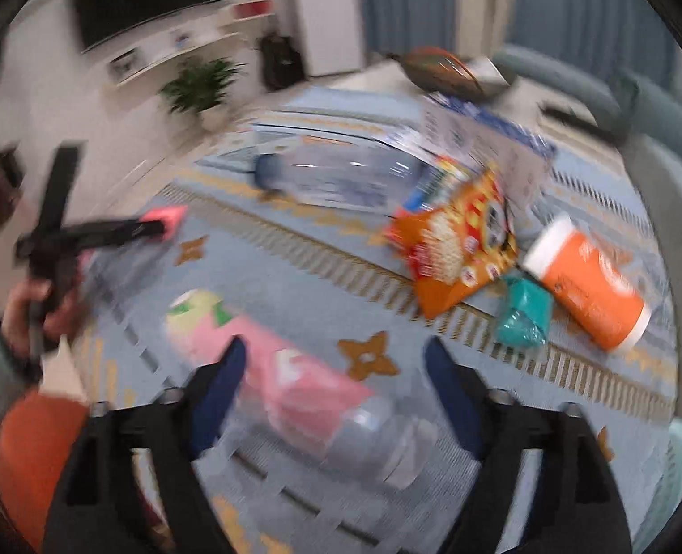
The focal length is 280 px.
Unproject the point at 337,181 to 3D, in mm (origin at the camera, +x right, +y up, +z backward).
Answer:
(-3, 81, -224)

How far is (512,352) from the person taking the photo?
6.31 inches

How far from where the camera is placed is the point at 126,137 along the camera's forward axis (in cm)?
104.1

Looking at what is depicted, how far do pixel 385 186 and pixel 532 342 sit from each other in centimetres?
16.1

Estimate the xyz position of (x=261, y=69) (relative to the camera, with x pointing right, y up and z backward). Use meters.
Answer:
(-0.608, 1.583, -1.606)

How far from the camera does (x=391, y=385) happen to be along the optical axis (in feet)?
0.525

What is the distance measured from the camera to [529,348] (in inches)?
6.17

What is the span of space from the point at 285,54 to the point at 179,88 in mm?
956

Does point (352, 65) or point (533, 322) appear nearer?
point (533, 322)

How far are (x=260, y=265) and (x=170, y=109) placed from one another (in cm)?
167.3

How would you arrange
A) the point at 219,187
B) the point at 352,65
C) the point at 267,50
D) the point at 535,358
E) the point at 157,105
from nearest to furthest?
the point at 535,358 < the point at 219,187 < the point at 157,105 < the point at 267,50 < the point at 352,65

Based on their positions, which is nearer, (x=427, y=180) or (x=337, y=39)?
(x=427, y=180)

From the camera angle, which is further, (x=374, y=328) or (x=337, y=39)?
(x=337, y=39)

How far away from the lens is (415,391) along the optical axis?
0.156 metres

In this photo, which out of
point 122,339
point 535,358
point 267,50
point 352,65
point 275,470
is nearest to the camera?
point 275,470

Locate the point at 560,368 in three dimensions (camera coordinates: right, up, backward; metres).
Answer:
(0.159, -0.067, -0.145)

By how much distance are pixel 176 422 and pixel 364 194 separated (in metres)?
0.209

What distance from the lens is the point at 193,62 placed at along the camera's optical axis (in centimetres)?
112.7

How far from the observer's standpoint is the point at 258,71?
5.249 ft

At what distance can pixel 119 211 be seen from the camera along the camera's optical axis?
3.565ft

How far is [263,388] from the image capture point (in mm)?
119

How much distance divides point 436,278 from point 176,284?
221 mm

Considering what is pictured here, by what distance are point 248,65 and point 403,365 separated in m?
2.193
